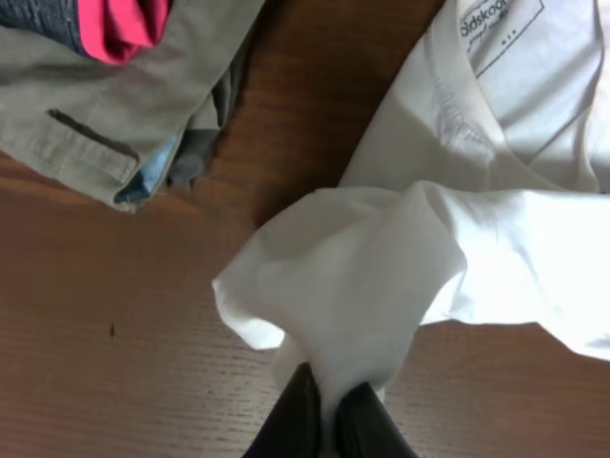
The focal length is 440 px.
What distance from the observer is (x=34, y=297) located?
258mm

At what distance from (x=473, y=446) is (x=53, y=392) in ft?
0.792

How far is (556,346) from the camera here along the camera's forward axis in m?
0.238

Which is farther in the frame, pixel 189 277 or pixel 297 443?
pixel 189 277

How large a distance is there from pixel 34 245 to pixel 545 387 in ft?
0.990

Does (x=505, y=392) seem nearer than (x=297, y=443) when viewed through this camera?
No

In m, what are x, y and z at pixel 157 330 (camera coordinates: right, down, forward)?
(-0.083, 0.057, 0.253)

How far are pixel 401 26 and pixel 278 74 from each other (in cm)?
7.4

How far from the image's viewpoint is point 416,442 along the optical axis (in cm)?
24.4

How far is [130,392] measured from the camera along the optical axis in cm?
25.4

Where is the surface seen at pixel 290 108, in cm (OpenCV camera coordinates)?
(-0.8, -6.7, 24.7)

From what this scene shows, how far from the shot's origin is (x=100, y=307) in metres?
0.255

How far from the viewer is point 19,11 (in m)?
0.173

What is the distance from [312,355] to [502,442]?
8.22 inches

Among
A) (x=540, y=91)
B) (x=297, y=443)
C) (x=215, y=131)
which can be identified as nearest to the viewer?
(x=297, y=443)

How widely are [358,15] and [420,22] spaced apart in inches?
1.38

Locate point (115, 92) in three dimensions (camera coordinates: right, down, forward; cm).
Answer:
(-8.1, -5.9, 19.2)

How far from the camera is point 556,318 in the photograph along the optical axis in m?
0.235

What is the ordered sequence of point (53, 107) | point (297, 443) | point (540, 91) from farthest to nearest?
point (540, 91) → point (53, 107) → point (297, 443)

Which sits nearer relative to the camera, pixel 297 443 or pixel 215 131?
pixel 297 443

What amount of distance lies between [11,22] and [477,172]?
0.226 m

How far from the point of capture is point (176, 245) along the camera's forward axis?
0.252 meters

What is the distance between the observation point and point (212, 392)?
0.251m
